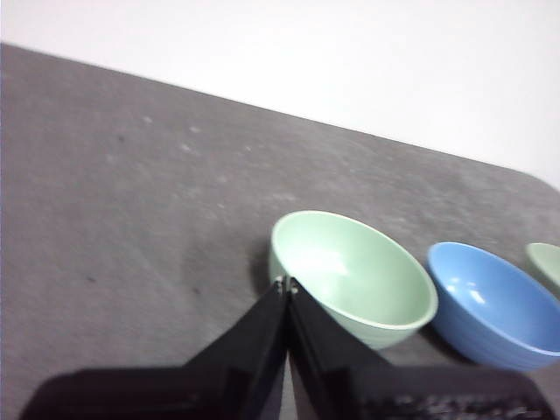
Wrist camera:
Q: on the wrist cam picture how far up or down is the blue bowl at 494,302 from where the fingers aim
A: 160 millimeters up
B: 160 millimeters down
A: B
Q: How far must the jaws travel forward to reach the level of the blue bowl at 494,302?
A: 237 millimeters
B: 119 millimeters
A: A
Q: The blue bowl at 494,302 on the left side of the tool?
A: No
B: Yes
A: A
